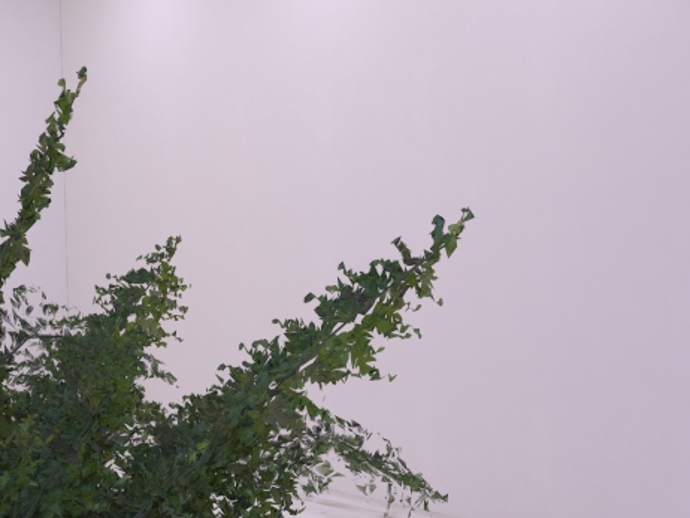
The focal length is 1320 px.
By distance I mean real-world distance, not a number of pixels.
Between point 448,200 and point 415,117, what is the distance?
371 millimetres

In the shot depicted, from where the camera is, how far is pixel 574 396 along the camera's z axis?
4.65m

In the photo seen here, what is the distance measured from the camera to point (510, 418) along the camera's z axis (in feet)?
16.0

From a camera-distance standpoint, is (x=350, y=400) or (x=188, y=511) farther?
(x=350, y=400)

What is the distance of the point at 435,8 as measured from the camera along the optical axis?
5.12 m

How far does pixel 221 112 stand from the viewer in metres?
6.17

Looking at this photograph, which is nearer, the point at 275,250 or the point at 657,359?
the point at 657,359

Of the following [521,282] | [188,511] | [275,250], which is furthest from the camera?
[275,250]

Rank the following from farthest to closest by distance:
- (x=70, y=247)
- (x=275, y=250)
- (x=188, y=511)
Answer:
(x=70, y=247), (x=275, y=250), (x=188, y=511)

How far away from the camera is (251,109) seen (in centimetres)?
599

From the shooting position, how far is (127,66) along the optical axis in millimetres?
6776

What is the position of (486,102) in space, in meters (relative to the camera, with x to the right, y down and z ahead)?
(0.51, -0.57, 4.93)

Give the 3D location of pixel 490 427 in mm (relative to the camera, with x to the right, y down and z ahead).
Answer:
(534, 625, 4940)

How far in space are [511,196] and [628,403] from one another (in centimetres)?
86

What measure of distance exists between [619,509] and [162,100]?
10.4 feet

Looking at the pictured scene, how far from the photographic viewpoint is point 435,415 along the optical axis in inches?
203

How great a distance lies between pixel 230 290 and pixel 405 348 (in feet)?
3.88

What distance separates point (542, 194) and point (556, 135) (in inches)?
8.3

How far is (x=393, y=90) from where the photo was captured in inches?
208

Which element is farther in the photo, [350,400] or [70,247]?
[70,247]

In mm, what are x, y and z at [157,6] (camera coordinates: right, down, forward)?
(-928, -1246, 6552)

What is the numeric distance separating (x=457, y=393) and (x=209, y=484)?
15.1 ft

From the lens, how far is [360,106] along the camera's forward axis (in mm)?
5445
